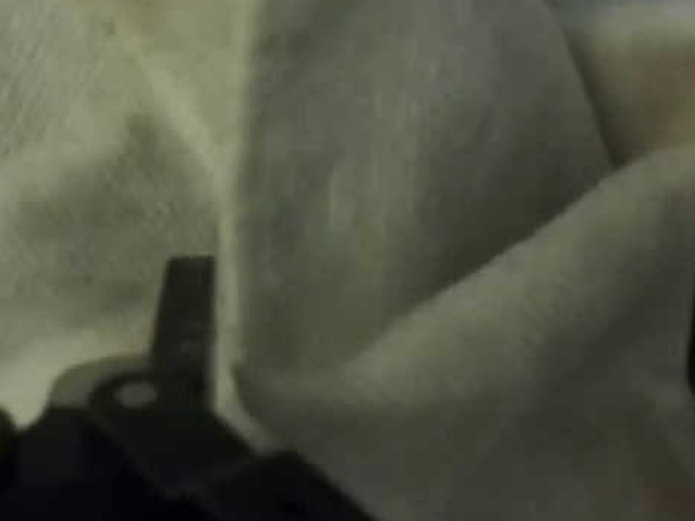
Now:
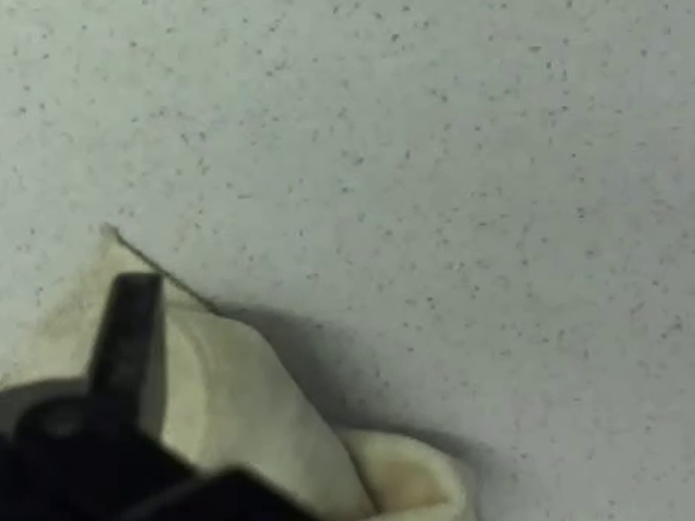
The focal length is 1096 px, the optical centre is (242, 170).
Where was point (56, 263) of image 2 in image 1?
out of view
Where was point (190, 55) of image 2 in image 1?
out of view
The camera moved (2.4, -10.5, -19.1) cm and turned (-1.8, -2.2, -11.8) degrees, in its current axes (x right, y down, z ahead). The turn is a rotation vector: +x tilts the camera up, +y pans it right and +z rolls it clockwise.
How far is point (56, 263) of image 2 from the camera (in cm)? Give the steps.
Same point in image 1: out of view, so can't triangulate
Depth by eye ≈ 36.7 cm
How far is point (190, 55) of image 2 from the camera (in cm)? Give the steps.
Same point in image 1: out of view, so can't triangulate
Depth by eye ≈ 34.1 cm
